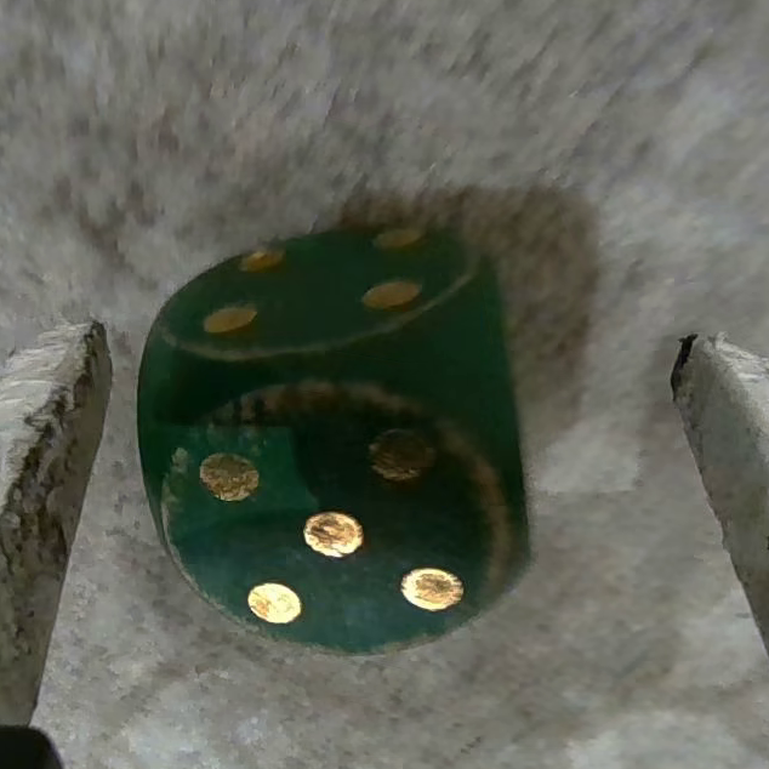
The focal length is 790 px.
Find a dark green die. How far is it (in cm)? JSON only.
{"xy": [331, 448], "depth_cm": 9.6}
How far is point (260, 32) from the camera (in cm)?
12.4
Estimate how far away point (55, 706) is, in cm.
21.0
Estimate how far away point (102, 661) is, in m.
0.20
